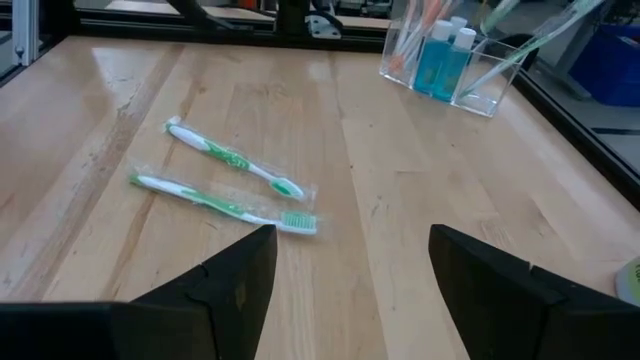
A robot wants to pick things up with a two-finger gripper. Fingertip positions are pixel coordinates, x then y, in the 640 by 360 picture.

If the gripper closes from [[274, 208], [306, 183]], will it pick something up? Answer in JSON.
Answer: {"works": true}

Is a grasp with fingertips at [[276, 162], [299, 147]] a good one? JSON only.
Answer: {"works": false, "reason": "misses"}

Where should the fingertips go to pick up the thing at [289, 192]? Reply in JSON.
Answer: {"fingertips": [[267, 198], [292, 178]]}

